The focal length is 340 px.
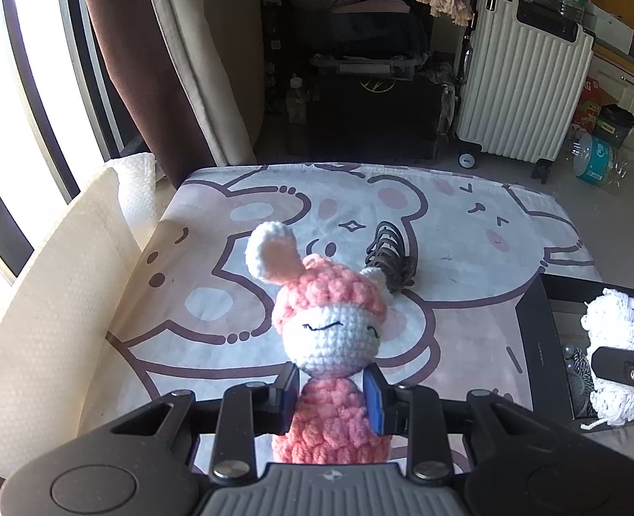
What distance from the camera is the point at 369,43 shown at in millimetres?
771

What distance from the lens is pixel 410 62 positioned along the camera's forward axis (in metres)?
0.755

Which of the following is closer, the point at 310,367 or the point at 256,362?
the point at 310,367

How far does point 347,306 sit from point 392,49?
2.912ft

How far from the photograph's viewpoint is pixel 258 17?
739mm

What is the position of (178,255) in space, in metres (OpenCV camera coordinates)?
(-0.198, -0.007, 0.458)

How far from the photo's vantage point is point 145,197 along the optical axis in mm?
463

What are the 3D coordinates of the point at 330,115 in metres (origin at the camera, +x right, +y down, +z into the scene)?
(0.031, -0.360, 0.800)

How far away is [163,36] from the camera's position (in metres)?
0.351

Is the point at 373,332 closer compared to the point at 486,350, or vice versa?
the point at 373,332

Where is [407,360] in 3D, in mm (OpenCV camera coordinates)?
(96, 108, 338)

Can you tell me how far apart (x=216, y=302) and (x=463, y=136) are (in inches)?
32.33

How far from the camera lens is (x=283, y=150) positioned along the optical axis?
89.7 cm

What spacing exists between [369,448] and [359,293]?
0.221 feet

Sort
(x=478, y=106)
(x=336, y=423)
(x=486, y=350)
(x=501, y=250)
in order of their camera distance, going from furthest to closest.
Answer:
(x=478, y=106)
(x=501, y=250)
(x=486, y=350)
(x=336, y=423)

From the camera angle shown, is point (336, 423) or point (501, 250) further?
point (501, 250)

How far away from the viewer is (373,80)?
29.50 inches

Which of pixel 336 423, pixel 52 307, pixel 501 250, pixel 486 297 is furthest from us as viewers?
pixel 501 250

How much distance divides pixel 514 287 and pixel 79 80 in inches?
29.20

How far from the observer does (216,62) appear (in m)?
0.425

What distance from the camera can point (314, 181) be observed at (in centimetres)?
54.6

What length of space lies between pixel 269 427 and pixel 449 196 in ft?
1.683

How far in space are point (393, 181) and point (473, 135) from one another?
19.66 inches
